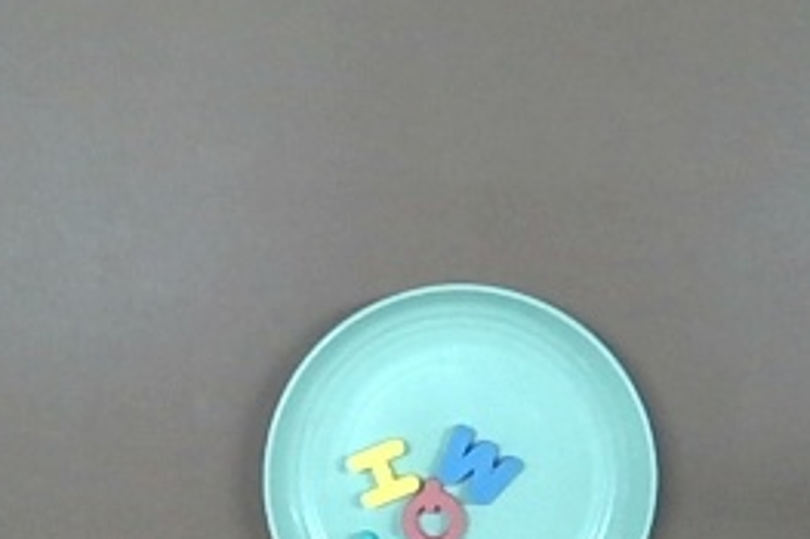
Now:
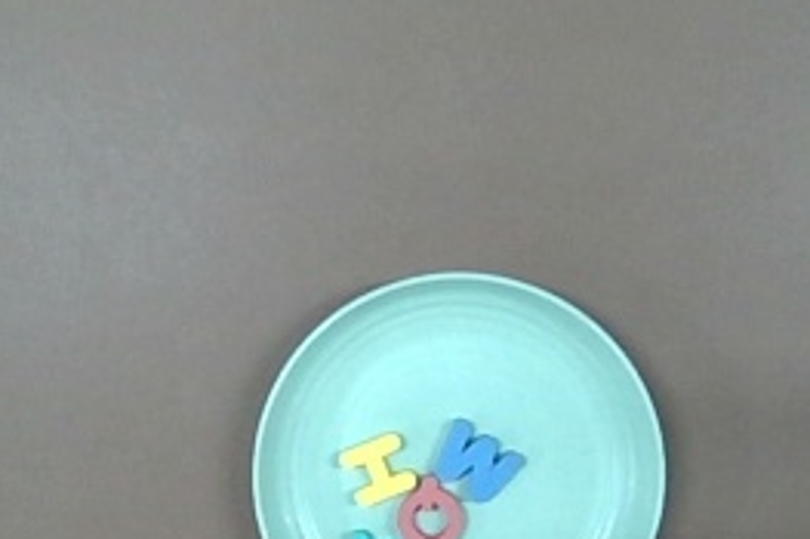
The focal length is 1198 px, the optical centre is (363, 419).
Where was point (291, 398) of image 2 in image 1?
[299, 406]
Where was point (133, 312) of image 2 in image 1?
[150, 323]
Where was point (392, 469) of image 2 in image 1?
[396, 473]
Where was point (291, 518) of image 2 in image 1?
[299, 521]
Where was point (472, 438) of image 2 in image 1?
[473, 444]
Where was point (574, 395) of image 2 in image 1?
[570, 403]
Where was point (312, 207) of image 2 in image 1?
[321, 224]
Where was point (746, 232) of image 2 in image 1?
[732, 248]
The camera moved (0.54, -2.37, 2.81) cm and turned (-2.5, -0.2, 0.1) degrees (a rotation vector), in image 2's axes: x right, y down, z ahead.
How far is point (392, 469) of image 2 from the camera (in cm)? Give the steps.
Same point in image 1: (396, 473)
Lens distortion: small
With the camera's turn undone = (396, 473) rotated by (2.5, 0.2, -0.1) degrees = (400, 421)
Disparity in y = 421 - 469 = -48 px
Pixels from centre = 421 - 419 = 2 px
Depth = (focal length * move down - pixels from centre * move ahead) / disparity = (1198 * (-2.37) - 2 * 2.81) / (-48) = (-2839.26 - 5.62) / (-48) = -2844.88 / (-48) = 59.3 cm
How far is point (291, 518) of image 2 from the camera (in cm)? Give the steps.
Same point in image 1: (299, 521)
Lens distortion: small
With the camera's turn undone = (299, 521) rotated by (2.5, 0.2, -0.1) degrees = (303, 469)
Disparity in y = 469 - 518 = -49 px
Pixels from centre = 469 - 419 = 50 px
Depth = (focal length * move down - pixels from centre * move ahead) / disparity = (1198 * (-2.37) - 50 * 2.81) / (-49) = (-2839.26 - 140.5) / (-49) = -2979.76 / (-49) = 60.8 cm
